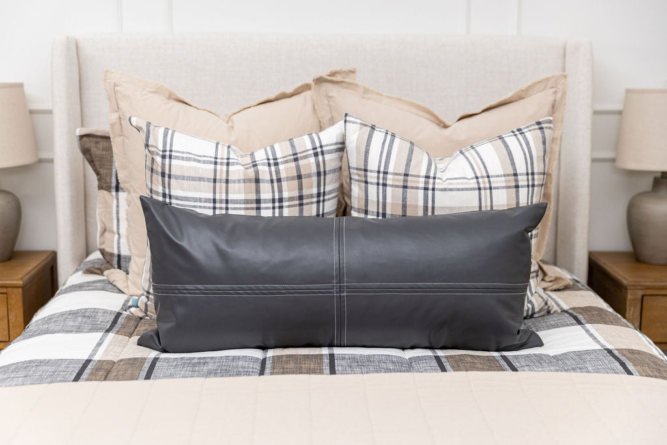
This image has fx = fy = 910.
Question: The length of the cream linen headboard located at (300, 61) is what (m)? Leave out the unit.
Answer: 1.73

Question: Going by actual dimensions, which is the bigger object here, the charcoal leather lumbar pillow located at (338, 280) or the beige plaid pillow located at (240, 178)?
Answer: charcoal leather lumbar pillow

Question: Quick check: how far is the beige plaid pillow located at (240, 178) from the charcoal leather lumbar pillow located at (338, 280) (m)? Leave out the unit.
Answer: 0.39

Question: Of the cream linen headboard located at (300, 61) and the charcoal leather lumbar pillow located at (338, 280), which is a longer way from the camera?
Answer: cream linen headboard

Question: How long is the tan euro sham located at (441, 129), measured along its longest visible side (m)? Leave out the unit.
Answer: 0.69

